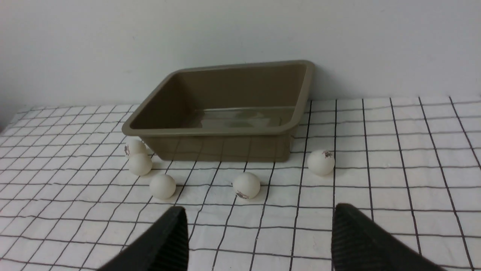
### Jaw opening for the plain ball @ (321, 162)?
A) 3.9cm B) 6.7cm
A)

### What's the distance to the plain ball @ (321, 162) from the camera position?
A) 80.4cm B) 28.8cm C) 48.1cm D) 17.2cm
C)

